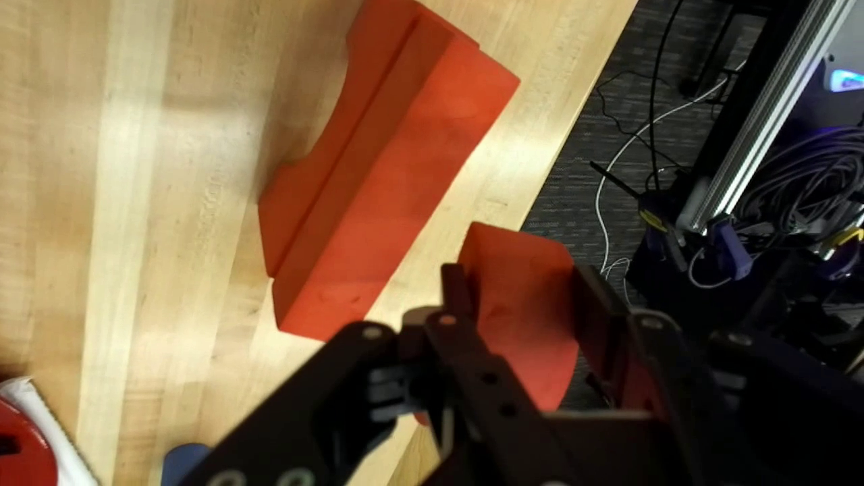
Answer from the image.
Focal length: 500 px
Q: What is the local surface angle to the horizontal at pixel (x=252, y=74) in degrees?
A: About 0°.
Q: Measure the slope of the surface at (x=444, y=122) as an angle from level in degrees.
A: About 4°.
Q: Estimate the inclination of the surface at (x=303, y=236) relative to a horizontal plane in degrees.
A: About 88°.
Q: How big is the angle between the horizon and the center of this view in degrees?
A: About 51°.
